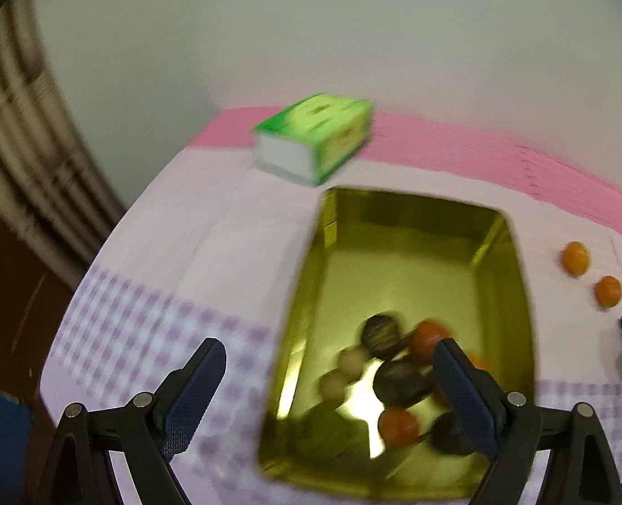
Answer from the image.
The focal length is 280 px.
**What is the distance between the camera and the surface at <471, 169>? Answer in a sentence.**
It's about 0.325 m away.

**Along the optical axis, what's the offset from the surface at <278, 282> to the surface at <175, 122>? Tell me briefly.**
Roughly 0.318 m.

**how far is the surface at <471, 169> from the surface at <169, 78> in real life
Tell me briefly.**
Roughly 0.611 m.

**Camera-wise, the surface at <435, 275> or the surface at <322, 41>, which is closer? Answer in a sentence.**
That's the surface at <435, 275>.

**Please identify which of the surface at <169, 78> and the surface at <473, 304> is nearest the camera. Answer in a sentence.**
That's the surface at <473, 304>.

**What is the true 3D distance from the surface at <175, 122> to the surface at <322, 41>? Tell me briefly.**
Around 0.404 m.

